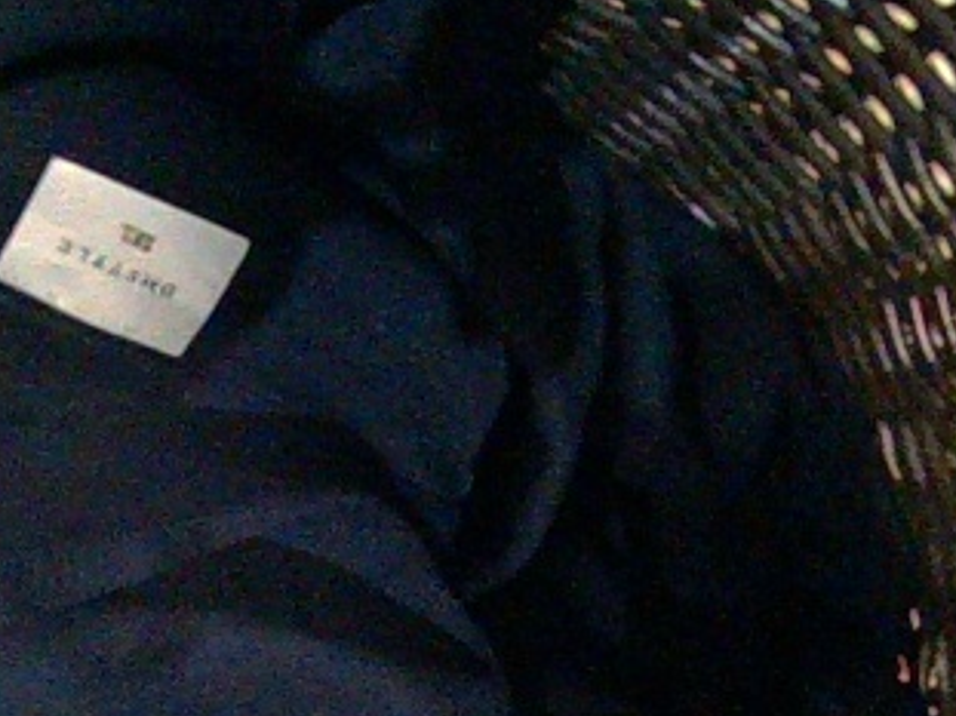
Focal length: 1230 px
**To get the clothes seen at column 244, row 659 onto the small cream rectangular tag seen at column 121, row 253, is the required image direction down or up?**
Up

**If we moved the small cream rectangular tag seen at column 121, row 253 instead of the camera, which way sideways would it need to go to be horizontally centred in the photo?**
Right

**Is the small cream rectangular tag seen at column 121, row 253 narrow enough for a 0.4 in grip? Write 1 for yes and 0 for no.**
0

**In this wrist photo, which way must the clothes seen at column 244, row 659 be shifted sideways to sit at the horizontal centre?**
Right

